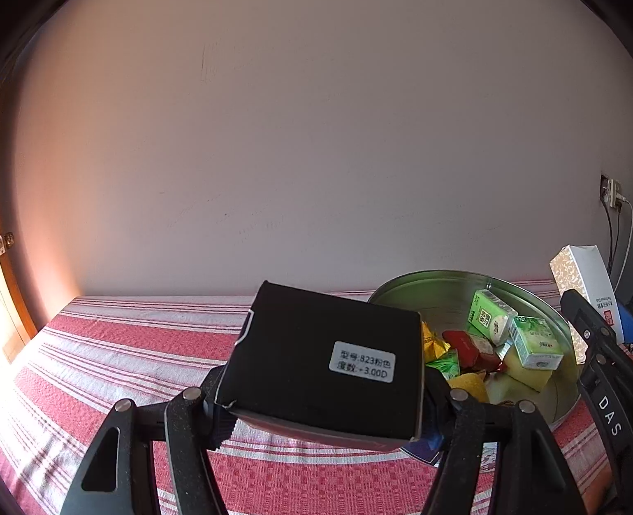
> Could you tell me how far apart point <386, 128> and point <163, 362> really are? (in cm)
Around 43.8 cm, point to point.
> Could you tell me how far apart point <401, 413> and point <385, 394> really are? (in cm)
Around 0.7 cm, point to point.
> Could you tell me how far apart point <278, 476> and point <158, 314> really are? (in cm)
Around 33.2 cm, point to point.
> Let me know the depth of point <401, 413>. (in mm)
Depth: 59 mm.
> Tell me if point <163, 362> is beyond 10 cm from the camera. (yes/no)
yes
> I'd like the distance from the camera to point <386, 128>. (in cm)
Estimated at 32.6 cm.
